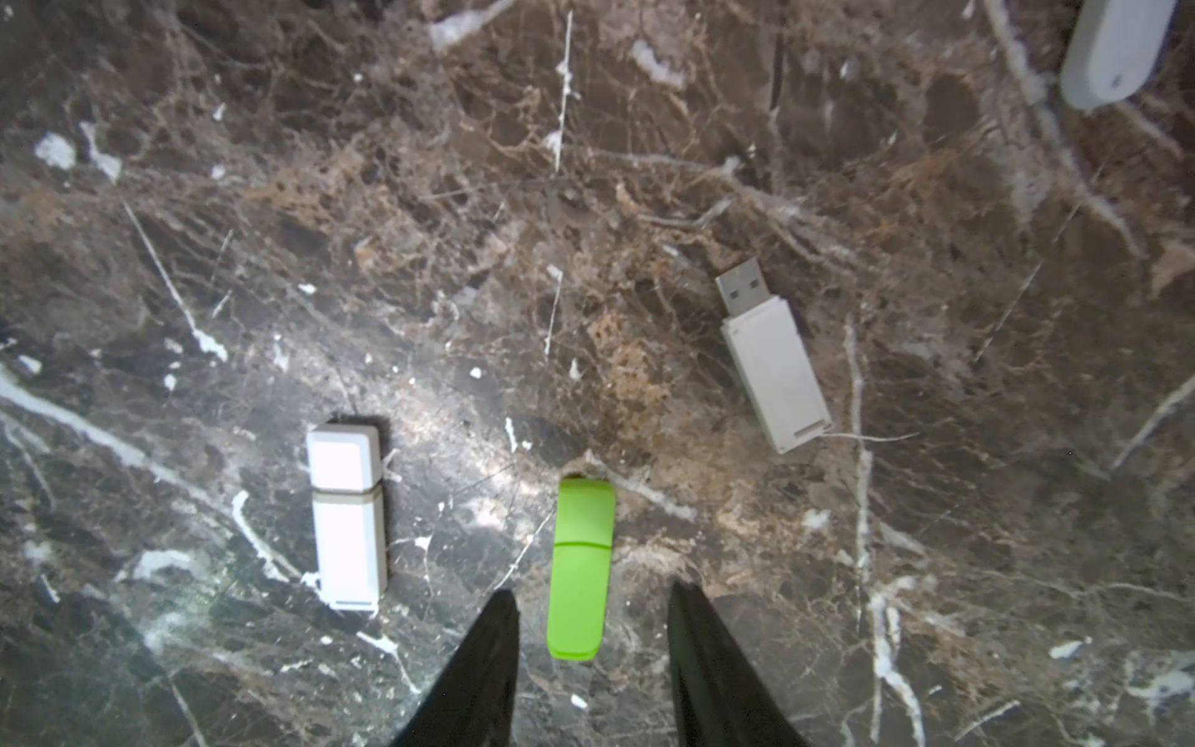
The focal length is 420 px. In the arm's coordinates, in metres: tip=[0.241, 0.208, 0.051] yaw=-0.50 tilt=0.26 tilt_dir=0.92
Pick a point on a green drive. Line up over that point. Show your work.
Green drive: at (581, 568)
Spot straight below the gripper: (593, 523)
Error right in the picture ≈ -0.004 m
Error up in the picture ≈ -0.014 m
Picture right, in the arm's axes = (cos(yaw), sin(yaw)) = (cos(-0.50), sin(-0.50)) = (0.878, -0.479)
Picture up, in the arm's axes = (-sin(yaw), cos(yaw)) = (0.479, 0.878)
Move = error right * picture right + error up * picture up = -0.004 * (0.878, -0.479) + (-0.014) * (0.479, 0.878) = (-0.010, -0.010) m
Target = tip + move = (0.241, 0.208) + (-0.010, -0.010) = (0.231, 0.198) m
Length of the move = sqrt((-0.010)^2 + (-0.010)^2) = 0.014 m
Lined up before moving (within 0.02 m)? 0.014 < 0.02, so yes
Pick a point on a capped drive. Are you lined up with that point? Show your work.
Capped drive: at (346, 518)
Spot straight below the gripper: (593, 523)
Error right in the picture ≈ -0.074 m
Error up in the picture ≈ 0.003 m
Picture right, in the arm's axes = (cos(yaw), sin(yaw)) = (cos(-0.50), sin(-0.50)) = (0.878, -0.479)
Picture up, in the arm's axes = (-sin(yaw), cos(yaw)) = (0.479, 0.878)
Move = error right * picture right + error up * picture up = -0.074 * (0.878, -0.479) + 0.003 * (0.479, 0.878) = (-0.064, 0.038) m
Target = tip + move = (0.241, 0.208) + (-0.064, 0.038) = (0.177, 0.246) m
Length of the move = sqrt((-0.064)^2 + 0.038^2) = 0.074 m
Lined up (within 0.02 m)? 0.074 >= 0.02, so no
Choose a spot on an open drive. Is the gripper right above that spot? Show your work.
Open drive: at (773, 368)
Spot straight below the gripper: (593, 523)
Error right in the picture ≈ 0.052 m
Error up in the picture ≈ 0.045 m
Picture right, in the arm's axes = (cos(yaw), sin(yaw)) = (cos(-0.50), sin(-0.50)) = (0.878, -0.479)
Picture up, in the arm's axes = (-sin(yaw), cos(yaw)) = (0.479, 0.878)
Move = error right * picture right + error up * picture up = 0.052 * (0.878, -0.479) + 0.045 * (0.479, 0.878) = (0.067, 0.015) m
Target = tip + move = (0.241, 0.208) + (0.067, 0.015) = (0.308, 0.223) m
Length of the move = sqrt(0.067^2 + 0.015^2) = 0.069 m
Lined up (within 0.02 m)? 0.069 >= 0.02, so no
